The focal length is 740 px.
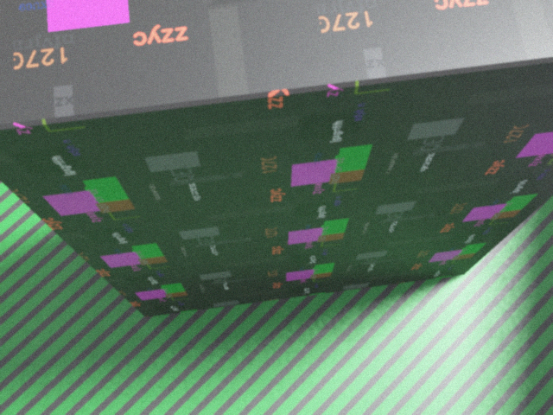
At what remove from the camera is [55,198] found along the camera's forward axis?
0.184 meters

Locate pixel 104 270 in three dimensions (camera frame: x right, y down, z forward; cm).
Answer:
(-6.0, 2.2, 25.8)

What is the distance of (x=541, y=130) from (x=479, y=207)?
63mm

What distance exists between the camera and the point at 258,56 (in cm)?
14.8

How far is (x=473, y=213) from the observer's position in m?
0.253

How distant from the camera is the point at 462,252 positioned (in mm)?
309

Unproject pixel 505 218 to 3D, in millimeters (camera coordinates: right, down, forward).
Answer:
(82, 4, 265)

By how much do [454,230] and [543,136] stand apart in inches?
3.42

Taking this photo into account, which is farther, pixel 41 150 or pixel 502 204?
pixel 502 204

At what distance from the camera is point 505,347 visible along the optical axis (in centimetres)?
35.0

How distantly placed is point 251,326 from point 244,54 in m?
0.222

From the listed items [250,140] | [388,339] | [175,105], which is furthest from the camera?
[388,339]

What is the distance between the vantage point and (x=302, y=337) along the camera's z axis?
351mm

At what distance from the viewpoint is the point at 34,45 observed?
0.149m

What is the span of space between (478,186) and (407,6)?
3.39 inches

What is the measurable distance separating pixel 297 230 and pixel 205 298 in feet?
0.332

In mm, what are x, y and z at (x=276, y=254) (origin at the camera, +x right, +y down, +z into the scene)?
(0, 17, 270)

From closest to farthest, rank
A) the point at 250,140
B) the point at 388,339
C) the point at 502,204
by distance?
the point at 250,140 < the point at 502,204 < the point at 388,339

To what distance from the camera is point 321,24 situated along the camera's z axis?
0.493 feet

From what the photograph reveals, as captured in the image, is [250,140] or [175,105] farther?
[250,140]

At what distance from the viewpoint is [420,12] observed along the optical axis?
5.95 inches

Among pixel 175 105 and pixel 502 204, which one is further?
pixel 502 204

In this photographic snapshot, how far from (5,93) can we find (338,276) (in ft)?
0.658
